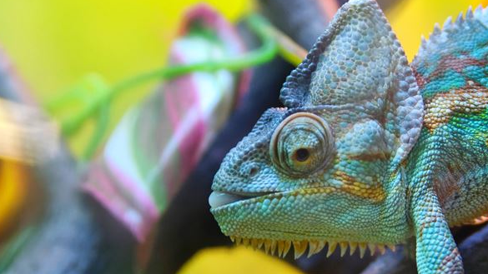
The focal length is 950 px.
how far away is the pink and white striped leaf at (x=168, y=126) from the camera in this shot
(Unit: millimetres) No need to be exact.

203 mm.

